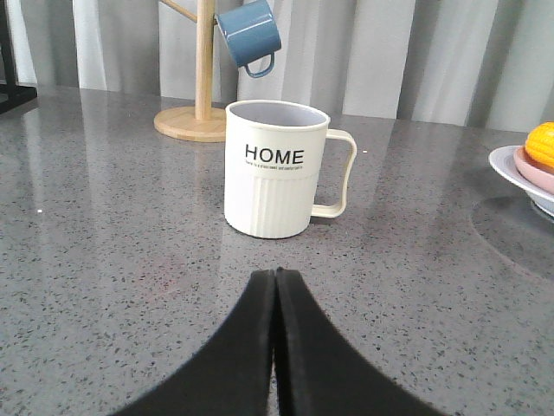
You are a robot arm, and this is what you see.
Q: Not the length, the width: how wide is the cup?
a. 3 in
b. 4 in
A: b
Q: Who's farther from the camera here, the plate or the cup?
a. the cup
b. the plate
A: b
